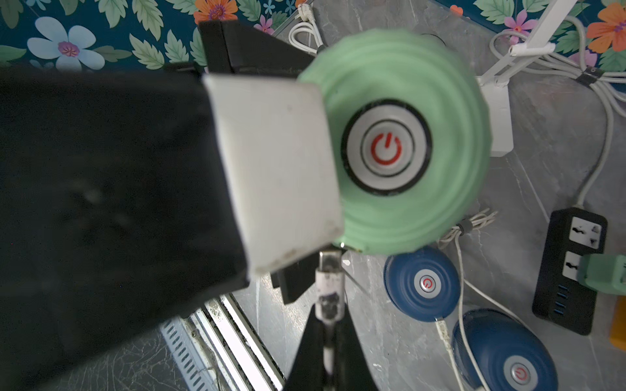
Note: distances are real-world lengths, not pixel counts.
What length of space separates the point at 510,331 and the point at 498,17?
519 millimetres

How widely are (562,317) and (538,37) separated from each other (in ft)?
1.114

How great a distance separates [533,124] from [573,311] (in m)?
0.282

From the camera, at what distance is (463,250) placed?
0.358 metres

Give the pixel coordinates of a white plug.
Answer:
(327, 274)

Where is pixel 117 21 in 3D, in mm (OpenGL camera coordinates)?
(-387, 294, -410)

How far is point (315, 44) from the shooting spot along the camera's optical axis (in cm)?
52.0

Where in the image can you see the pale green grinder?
(395, 146)

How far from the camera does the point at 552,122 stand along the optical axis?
38.5 centimetres

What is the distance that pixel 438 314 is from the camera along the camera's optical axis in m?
0.246

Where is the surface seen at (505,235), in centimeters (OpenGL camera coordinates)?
(29.3, -6.8, -35.3)

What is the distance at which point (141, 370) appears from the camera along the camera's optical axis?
390mm

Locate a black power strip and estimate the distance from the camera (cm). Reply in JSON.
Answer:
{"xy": [568, 270], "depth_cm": 30.1}

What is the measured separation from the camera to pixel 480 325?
254mm

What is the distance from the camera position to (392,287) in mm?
269

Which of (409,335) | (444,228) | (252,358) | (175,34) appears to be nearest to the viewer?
(444,228)

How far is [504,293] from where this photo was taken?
0.334m

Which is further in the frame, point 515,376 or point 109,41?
point 109,41

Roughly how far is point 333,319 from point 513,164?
0.454m

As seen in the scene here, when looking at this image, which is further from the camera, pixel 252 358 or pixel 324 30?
pixel 324 30
